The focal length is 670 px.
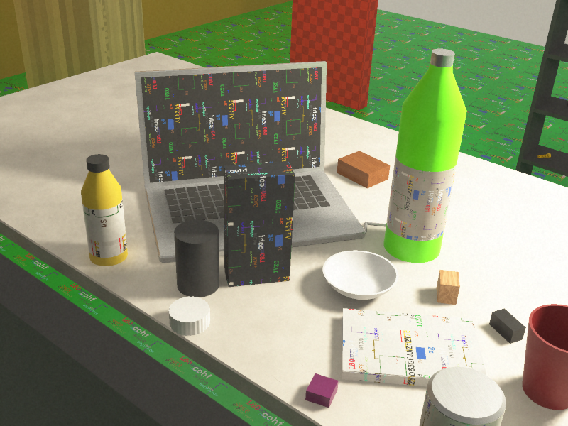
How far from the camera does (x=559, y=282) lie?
0.988 meters

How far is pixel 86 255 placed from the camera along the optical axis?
1.002 meters

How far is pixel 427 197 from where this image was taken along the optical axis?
0.959 meters

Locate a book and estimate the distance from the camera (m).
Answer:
(405, 346), 0.837 m

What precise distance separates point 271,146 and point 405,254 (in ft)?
1.070

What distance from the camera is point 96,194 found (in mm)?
923

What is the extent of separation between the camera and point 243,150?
1.182 metres

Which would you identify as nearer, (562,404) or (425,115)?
(562,404)

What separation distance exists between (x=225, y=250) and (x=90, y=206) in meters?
0.196

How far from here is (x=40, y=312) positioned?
279mm

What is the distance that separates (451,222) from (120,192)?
1.774 feet

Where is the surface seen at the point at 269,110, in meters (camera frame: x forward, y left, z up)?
(1.168, 0.025, 0.178)

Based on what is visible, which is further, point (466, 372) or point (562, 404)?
point (562, 404)

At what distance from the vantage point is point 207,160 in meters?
1.171

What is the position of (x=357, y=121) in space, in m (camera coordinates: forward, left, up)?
(1.475, -0.161, 0.201)

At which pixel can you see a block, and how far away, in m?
[507,326], 0.868 m

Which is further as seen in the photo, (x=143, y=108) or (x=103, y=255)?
(x=143, y=108)

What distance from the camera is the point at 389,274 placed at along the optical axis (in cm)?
96.0

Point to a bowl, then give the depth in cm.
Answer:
(360, 274), 98.1 cm

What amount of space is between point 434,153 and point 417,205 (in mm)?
86
